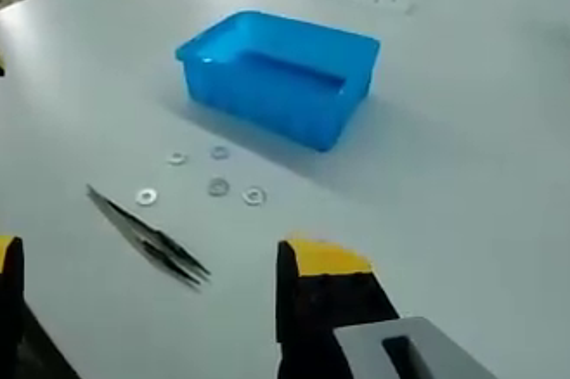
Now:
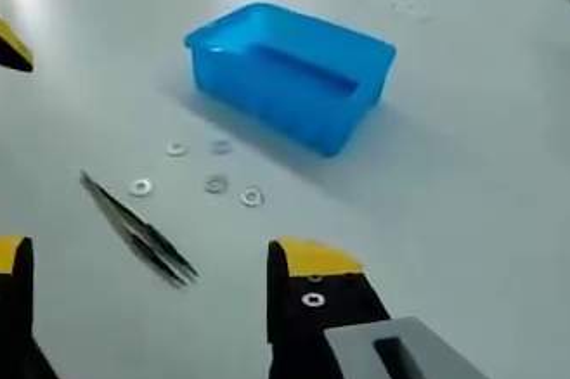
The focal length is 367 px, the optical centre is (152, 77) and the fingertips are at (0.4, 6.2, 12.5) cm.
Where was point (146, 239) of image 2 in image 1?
[157, 244]
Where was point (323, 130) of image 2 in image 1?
[315, 127]
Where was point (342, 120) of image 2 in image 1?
[333, 116]
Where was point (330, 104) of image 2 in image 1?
[320, 102]
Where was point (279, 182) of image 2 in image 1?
[278, 180]
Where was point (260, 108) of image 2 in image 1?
[254, 111]
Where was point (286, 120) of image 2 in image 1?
[280, 121]
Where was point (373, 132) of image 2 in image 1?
[365, 124]
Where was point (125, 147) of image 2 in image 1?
[126, 160]
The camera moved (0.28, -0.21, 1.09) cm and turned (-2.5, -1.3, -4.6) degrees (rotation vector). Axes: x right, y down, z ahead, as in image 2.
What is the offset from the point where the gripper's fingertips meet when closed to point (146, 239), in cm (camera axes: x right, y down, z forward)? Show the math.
Match in image 1: (157, 244)
Lens distortion: too large to triangulate
Depth ≈ 21.8 cm
Right of the camera ≈ -0.4 cm
Down from the camera ≈ 10.3 cm
Offset = (right, down, depth) − fingertips = (-0.4, 10.3, 21.8) − (0.4, 6.2, 12.5) = (-0.8, 4.1, 9.3) cm
Between the fingers? no
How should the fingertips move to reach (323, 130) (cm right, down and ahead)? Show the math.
Match in image 1: (315, 127)
Lens distortion: too large to triangulate
Depth ≈ 24.7 cm
Right of the camera ≈ 12.5 cm
Down from the camera ≈ 3.9 cm
Offset = (right, down, depth) − fingertips = (12.5, 3.9, 24.7) − (0.4, 6.2, 12.5) = (12.1, -2.3, 12.2) cm
Between the fingers? no
